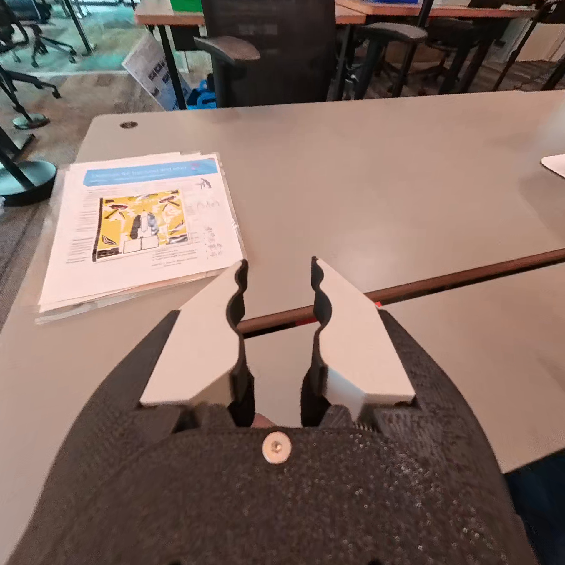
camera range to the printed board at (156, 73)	1738 millimeters
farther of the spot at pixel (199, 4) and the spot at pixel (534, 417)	the spot at pixel (199, 4)
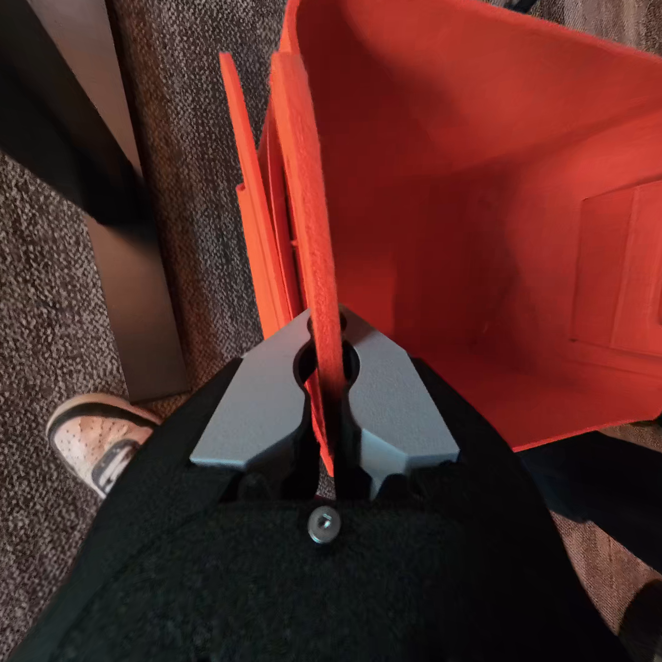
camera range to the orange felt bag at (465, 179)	263 millimeters
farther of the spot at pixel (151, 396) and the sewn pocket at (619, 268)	the spot at pixel (151, 396)
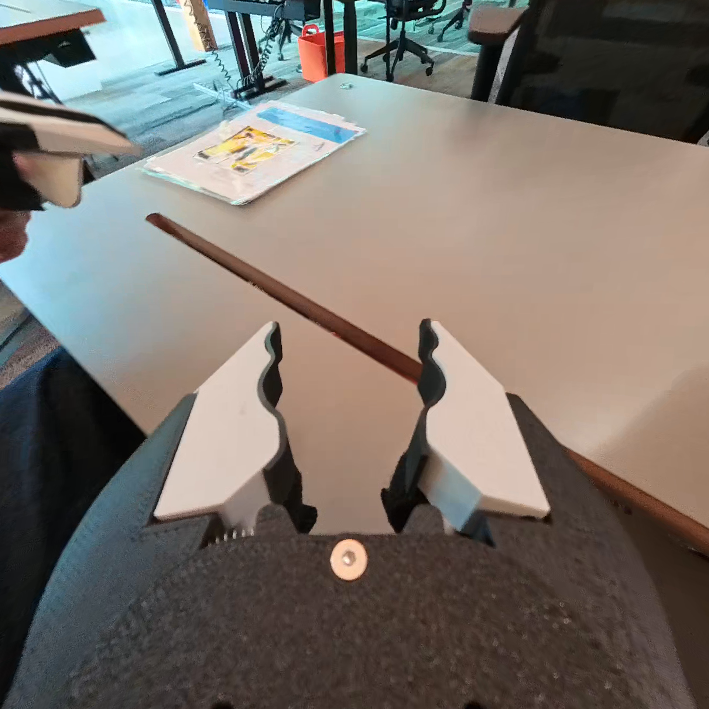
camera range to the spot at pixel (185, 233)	371 millimeters
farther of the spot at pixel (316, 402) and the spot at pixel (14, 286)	the spot at pixel (14, 286)
